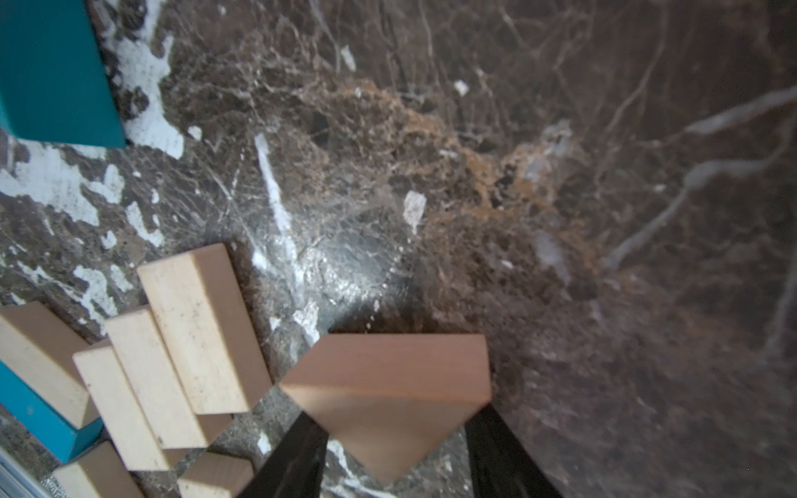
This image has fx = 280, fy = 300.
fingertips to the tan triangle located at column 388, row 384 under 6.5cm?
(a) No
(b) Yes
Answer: b
